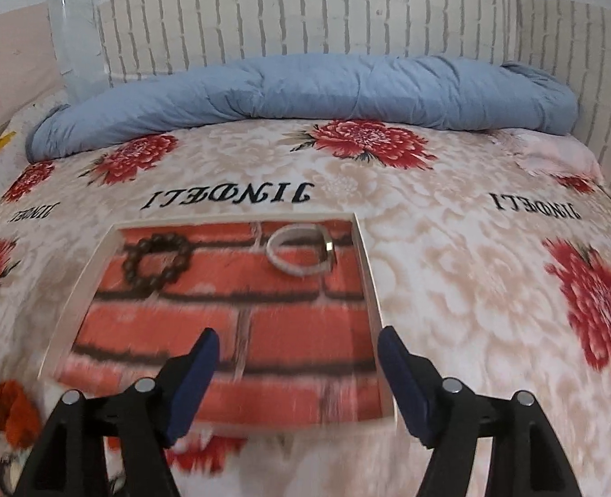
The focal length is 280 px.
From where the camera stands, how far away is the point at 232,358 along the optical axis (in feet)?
0.74

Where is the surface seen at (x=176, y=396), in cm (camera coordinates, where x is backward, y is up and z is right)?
(-6.9, -4.5, -3.9)

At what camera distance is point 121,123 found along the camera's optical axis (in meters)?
0.62

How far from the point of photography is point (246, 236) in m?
0.34

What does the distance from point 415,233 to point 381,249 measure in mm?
53

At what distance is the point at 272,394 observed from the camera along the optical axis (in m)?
0.20

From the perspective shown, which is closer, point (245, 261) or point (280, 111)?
point (245, 261)

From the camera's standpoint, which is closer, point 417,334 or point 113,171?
point 417,334

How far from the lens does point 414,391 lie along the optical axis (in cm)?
7.5

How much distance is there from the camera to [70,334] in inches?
8.41

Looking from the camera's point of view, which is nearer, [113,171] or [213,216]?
[213,216]

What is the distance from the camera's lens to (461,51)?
781mm

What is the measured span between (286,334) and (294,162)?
31.6 cm

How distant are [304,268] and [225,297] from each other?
8.5 centimetres

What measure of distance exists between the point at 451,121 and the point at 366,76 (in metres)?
0.25

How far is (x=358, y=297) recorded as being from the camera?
271 millimetres

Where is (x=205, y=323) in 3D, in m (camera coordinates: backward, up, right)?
(-0.249, -0.073, -0.097)

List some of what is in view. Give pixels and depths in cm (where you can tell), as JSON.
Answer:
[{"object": "dark wooden bead bracelet", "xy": [158, 263]}, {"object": "white-strapped watch", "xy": [303, 249], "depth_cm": 31.9}, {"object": "shallow white-rimmed tray", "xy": [369, 294], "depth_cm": 25.6}]
